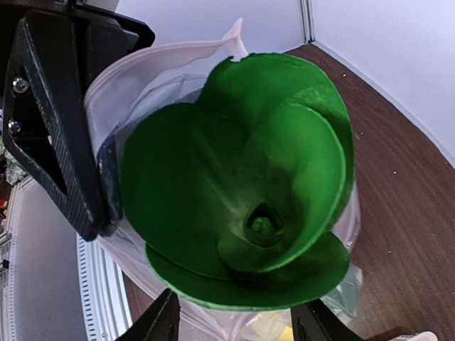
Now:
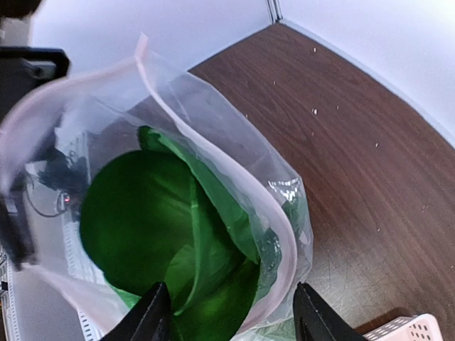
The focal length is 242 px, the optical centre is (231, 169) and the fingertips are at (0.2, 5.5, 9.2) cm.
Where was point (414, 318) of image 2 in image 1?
[415, 335]
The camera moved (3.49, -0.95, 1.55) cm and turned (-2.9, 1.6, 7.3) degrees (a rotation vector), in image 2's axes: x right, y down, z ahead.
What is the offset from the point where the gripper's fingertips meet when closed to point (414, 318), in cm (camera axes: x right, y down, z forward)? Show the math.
In image 1: (415, 335)
Lens distortion: too large to triangulate
Depth ≈ 18.7 cm
Right of the camera ≈ 21.5 cm
Down from the camera ≈ 17.5 cm
From the fingertips = (right, down, depth) - fingertips = (21.5, 17.5, 18.7) - (0.2, 5.5, 9.2) = (21.3, 12.0, 9.5) cm
Would the fingertips close on that exact spot? no
